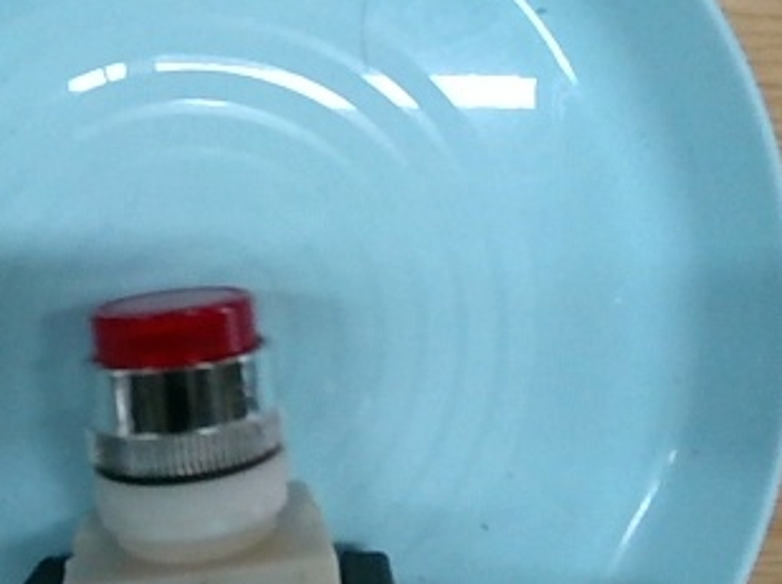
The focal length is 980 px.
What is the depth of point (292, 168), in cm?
15.5
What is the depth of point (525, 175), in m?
0.160
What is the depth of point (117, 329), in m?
0.132
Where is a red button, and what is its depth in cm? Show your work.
Pixel: (155, 329)
Edge pixels: (94, 340), (254, 317)
Apparent span = √((254 - 94)² + (340 - 317)²) = 162 px
Real span ≈ 2.2 cm
Distance from the camera = focal length · real span / apparent span = 980 · 2.2 / 162 = 13.3 cm
